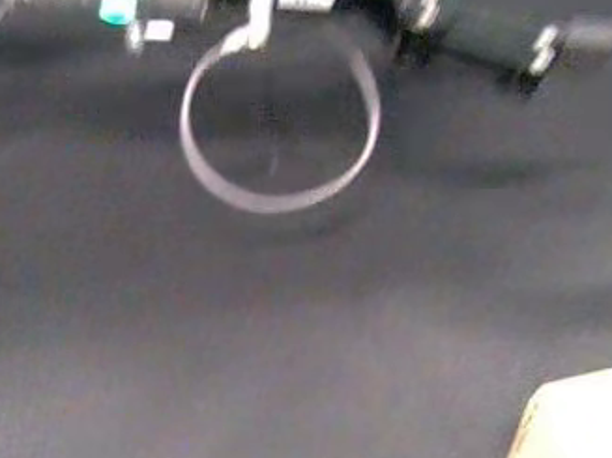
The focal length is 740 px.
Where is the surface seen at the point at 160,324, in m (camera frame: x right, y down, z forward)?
(-0.059, 0.039, 0.293)

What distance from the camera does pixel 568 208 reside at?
0.356 meters

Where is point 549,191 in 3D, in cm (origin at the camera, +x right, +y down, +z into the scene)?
(11.1, -1.7, 36.4)

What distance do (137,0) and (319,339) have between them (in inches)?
5.85

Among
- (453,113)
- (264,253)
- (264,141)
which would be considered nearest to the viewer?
(264,253)

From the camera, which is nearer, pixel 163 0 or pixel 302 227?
pixel 163 0

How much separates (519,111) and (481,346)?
16.4cm

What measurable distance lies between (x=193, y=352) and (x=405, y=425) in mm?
83

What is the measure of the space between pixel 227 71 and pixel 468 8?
184 millimetres

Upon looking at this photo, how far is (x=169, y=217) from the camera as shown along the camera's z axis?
340 mm

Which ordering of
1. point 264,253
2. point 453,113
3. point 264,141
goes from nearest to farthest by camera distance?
point 264,253
point 264,141
point 453,113

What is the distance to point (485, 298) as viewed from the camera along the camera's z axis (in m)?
0.313

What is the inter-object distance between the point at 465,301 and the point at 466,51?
99 millimetres

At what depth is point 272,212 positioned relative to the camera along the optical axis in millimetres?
345

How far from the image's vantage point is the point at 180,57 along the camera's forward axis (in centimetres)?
44.0

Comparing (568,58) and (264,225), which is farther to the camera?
(264,225)

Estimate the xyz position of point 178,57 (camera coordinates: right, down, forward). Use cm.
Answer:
(-7.7, -10.4, 44.0)

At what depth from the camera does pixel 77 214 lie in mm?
338

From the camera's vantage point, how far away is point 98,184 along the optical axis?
354 mm

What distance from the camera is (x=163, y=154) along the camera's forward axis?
37.3cm

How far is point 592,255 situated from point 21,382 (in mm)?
242

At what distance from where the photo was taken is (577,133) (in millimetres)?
398
